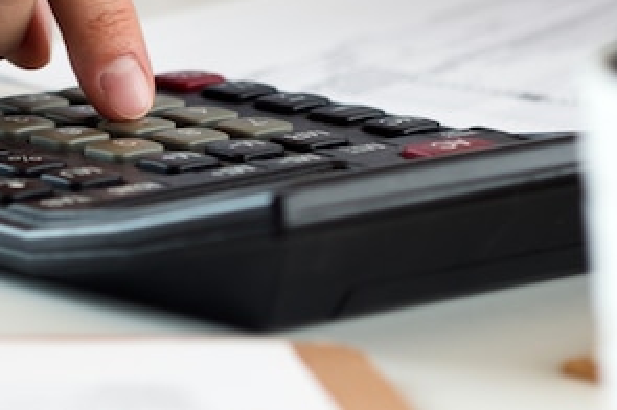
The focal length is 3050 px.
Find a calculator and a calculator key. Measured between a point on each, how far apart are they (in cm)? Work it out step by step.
Calculator: pixel (193, 197), depth ≈ 62.3 cm
Calculator key: pixel (446, 147), depth ≈ 65.2 cm
Difference across the image ≈ 5.6 cm
Depth difference = 65.2 - 62.3 = 2.9 cm
Total distance = √(difference across the image² + depth difference²) = √(5.6² + 2.9²) = 6.3 cm
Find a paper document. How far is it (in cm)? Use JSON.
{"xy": [431, 34], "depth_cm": 90.2}
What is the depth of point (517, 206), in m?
0.639
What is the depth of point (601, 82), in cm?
52.4
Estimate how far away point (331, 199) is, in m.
0.612
